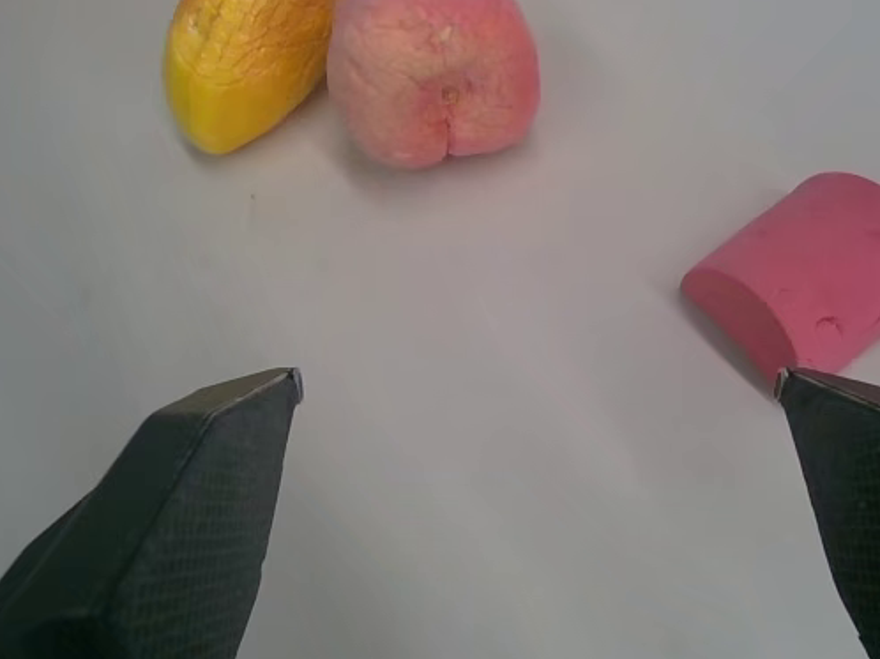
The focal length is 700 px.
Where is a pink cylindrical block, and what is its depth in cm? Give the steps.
Pixel: (815, 269)
Endpoints: (765, 210), (869, 347)
Apparent span = √((869 − 765)² + (347 − 210)²) = 172 px
Actual span ≈ 4.7 cm
Distance from the camera = focal length × actual span ÷ apparent span = 700 × 4.7 ÷ 172 = 19.1 cm
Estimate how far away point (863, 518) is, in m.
0.079
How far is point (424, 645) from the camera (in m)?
0.180
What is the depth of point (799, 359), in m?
0.175
